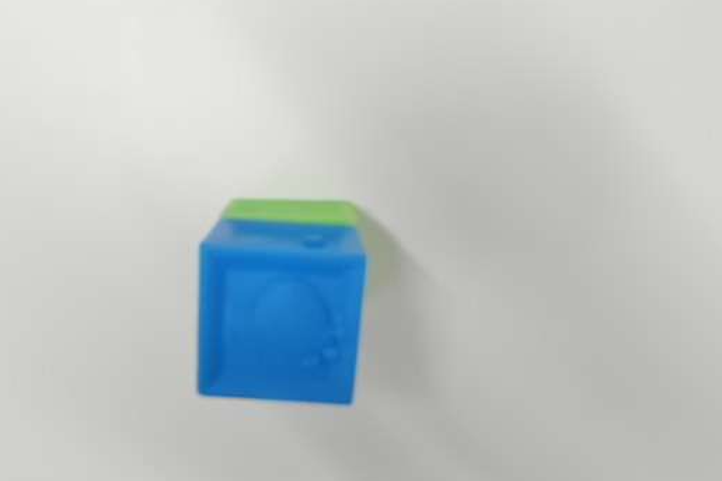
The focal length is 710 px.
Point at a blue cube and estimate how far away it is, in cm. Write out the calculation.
Location: (281, 296)
Edges: (201, 301), (361, 311)
Size in pixels = sqrt((361 - 201)^2 + (311 - 301)^2) = 160 px
True size: about 5.3 cm
Distance = focal length * true size / size in pixels = 710 * 5.3 / 160 = 23.5 cm
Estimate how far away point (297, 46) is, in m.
0.312
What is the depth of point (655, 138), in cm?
32.3
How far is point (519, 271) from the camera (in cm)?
34.1
